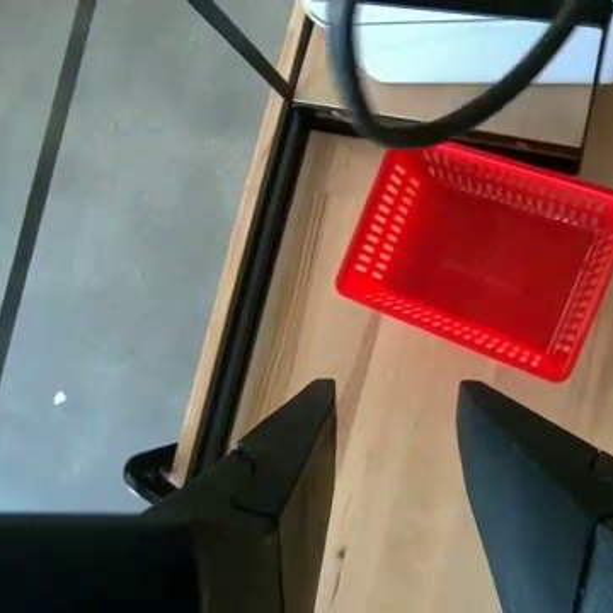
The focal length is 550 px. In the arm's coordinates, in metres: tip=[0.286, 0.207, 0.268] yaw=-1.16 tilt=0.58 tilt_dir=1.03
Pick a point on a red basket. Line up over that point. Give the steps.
Red basket: pixel (489, 256)
Going straight down, the gripper lands at: (522, 384)
Error right in the image: about -0.019 m
Error up in the image: about 0.087 m
Image right, in the arm's axes = (cos(yaw), sin(yaw)) = (cos(-1.16), sin(-1.16)) = (0.399, -0.917)
Image up, in the arm's axes = (-sin(yaw), cos(yaw)) = (0.917, 0.399)
Move = error right * image right + error up * image up = -0.019 * (0.399, -0.917) + 0.087 * (0.917, 0.399) = (0.072, 0.052) m
Target = tip + move = (0.286, 0.207) + (0.072, 0.052) = (0.358, 0.259) m
Distance to move = sqrt(0.072^2 + 0.052^2) = 0.089 m
Lined up before moving (within 0.02 m)? 0.089 >= 0.02, so no
